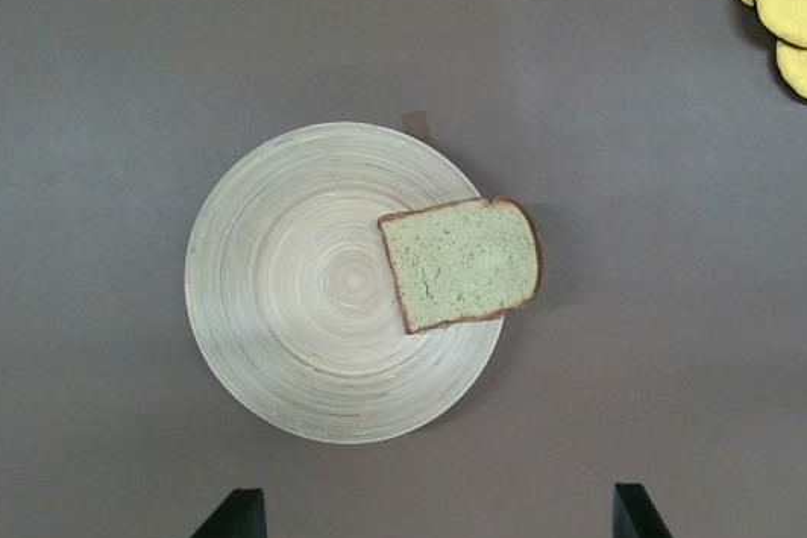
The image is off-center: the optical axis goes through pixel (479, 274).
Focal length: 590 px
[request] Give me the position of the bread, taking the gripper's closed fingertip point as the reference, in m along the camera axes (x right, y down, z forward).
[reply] (-0.004, -0.073, 0.368)
